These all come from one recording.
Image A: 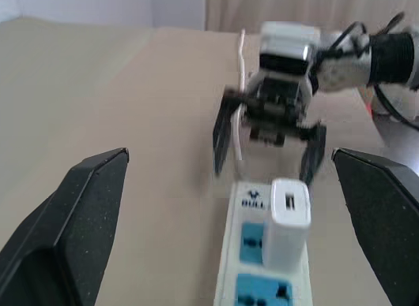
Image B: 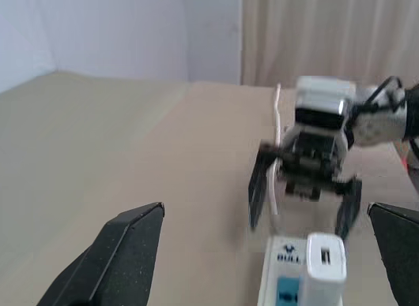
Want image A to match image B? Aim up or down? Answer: up
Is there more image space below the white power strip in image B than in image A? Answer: no
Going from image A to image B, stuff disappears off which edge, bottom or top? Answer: bottom
